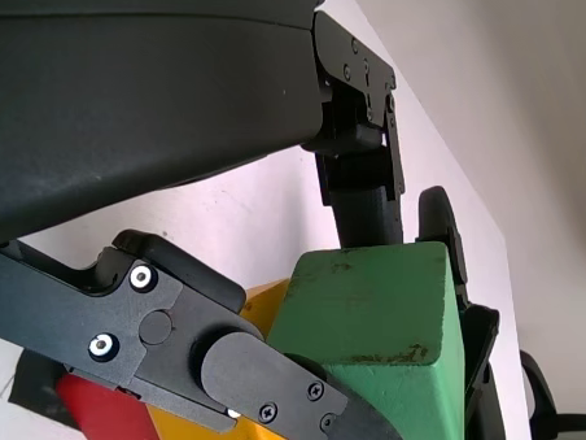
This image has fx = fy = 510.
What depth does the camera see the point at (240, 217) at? Approximately 0.305 meters.
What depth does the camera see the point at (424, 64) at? Approximately 0.583 meters.
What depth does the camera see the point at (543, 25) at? Approximately 0.510 meters.
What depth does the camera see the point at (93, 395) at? Approximately 0.173 meters.
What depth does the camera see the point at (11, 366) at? Approximately 0.172 meters.
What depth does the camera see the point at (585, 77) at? Approximately 0.540 meters.
